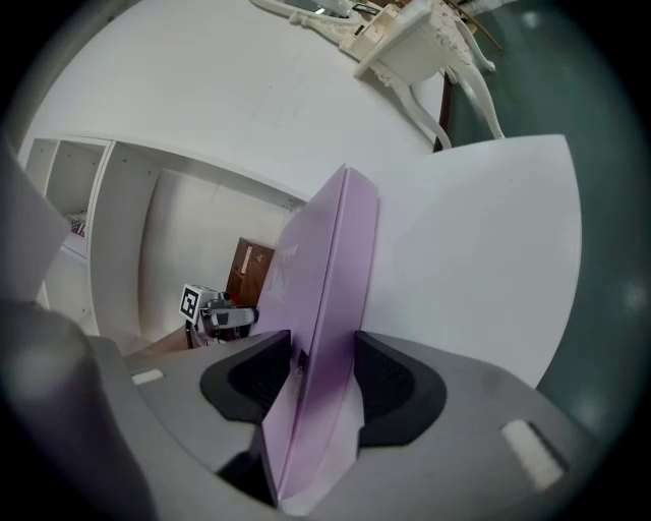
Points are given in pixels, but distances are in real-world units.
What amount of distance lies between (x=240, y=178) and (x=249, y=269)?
214mm

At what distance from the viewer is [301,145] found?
0.506m

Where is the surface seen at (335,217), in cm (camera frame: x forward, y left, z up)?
(11.4, -0.8, 3.0)

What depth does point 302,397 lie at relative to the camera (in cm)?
8.6

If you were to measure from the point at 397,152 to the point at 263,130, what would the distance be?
2.066 ft

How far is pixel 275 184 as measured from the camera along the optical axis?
29.3 cm

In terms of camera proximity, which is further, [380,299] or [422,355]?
[380,299]

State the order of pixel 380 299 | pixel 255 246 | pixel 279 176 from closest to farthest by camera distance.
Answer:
pixel 380 299
pixel 255 246
pixel 279 176

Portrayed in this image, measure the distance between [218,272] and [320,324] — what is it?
22.61 inches

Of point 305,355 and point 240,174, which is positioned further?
point 240,174

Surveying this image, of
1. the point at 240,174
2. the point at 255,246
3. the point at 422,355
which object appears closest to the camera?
the point at 422,355

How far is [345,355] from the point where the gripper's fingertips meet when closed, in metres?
0.029

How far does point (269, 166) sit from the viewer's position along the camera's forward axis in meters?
0.490

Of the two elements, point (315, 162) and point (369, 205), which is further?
point (315, 162)

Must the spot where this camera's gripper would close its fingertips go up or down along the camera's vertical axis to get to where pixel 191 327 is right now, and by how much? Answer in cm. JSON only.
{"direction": "down", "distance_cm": 8.4}

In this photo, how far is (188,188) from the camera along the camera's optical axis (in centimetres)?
40.1

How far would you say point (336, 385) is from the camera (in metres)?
0.095

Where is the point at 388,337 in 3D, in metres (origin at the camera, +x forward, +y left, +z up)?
(0.091, -0.042, -0.053)

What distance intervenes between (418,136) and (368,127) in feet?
1.220

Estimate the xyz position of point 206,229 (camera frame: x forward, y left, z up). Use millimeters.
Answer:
(462, 414, 98)

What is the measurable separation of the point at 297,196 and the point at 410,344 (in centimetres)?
32.1

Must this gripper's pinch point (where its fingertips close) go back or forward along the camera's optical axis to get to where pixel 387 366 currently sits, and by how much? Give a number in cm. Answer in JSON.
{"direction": "back", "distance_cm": 4.0}

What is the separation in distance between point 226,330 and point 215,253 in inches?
13.64

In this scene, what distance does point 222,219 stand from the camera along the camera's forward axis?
0.476 m

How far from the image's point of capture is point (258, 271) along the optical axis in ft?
1.216

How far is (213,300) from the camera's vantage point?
0.262 metres

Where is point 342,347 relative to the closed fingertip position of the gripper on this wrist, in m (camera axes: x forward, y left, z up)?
(-0.007, -0.020, -0.011)
